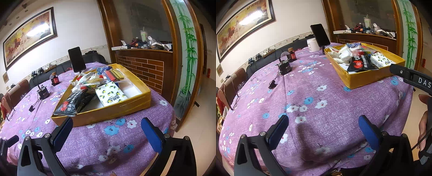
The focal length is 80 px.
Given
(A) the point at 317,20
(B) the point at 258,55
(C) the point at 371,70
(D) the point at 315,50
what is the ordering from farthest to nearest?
(A) the point at 317,20
(B) the point at 258,55
(D) the point at 315,50
(C) the point at 371,70

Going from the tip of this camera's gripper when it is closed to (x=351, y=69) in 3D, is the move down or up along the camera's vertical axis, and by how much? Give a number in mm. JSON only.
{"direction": "up", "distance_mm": 83}

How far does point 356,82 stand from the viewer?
0.570 ft

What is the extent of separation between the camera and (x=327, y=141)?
10.7 centimetres

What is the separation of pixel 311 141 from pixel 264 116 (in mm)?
141

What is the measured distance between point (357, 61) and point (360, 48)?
0.124 meters

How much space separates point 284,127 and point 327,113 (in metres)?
0.078

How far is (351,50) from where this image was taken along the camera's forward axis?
0.268 m

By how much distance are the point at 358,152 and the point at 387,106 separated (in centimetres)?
10.5

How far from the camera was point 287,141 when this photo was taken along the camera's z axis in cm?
11.3

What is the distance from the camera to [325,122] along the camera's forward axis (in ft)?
0.428

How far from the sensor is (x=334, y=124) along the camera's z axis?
12.5 cm

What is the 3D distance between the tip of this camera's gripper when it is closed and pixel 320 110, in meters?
0.023

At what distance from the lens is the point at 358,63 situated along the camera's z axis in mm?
179

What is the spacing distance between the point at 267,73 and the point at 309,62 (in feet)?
0.978

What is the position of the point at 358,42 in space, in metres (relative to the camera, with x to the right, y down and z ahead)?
(0.168, -0.237, 0.331)

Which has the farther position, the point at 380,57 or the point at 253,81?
the point at 253,81

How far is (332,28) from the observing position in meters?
1.418

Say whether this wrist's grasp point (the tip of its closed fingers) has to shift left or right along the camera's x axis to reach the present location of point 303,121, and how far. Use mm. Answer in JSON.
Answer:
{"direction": "left", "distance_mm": 35}

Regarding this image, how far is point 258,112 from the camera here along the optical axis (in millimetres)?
180

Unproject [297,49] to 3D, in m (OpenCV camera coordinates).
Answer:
(-0.535, -0.843, 1.448)

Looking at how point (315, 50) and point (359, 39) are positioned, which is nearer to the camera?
point (315, 50)

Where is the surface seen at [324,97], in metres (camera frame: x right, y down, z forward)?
(0.001, 0.014, 0.179)

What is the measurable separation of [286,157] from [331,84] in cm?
18.9

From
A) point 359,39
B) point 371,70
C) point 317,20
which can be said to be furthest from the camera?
point 317,20

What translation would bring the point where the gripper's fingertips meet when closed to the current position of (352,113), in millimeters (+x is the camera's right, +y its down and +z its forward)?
(51, 4, 3)

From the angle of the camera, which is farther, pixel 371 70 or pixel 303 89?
pixel 303 89
